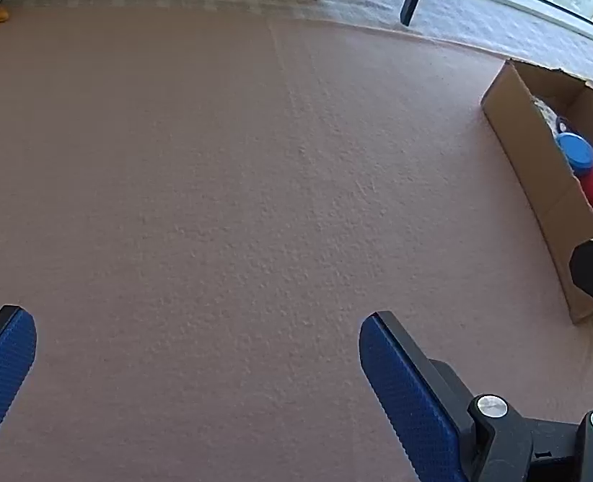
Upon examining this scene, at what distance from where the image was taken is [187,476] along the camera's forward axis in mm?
205

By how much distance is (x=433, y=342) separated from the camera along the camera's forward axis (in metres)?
0.29

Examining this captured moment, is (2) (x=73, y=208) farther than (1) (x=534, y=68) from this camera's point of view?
No

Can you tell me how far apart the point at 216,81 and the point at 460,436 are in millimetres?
336

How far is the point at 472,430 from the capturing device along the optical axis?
0.08 metres

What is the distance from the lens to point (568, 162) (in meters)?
0.33

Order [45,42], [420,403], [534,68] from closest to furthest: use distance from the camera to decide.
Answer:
[420,403] → [45,42] → [534,68]

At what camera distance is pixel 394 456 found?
241 millimetres

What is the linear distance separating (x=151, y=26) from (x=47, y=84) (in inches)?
4.81

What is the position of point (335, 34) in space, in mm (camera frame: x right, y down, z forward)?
(49, -215, 435)

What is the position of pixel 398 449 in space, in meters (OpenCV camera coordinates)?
(0.066, 0.125, 0.244)

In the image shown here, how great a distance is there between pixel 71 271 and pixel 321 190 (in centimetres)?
18.0

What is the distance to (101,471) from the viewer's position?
19.2 centimetres

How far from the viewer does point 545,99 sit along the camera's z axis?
0.46 m

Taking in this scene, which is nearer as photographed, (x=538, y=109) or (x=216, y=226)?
(x=216, y=226)

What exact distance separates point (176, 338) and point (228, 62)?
24.7cm

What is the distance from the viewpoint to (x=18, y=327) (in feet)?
0.30

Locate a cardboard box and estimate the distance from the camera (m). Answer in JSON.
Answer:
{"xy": [529, 142], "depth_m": 0.377}
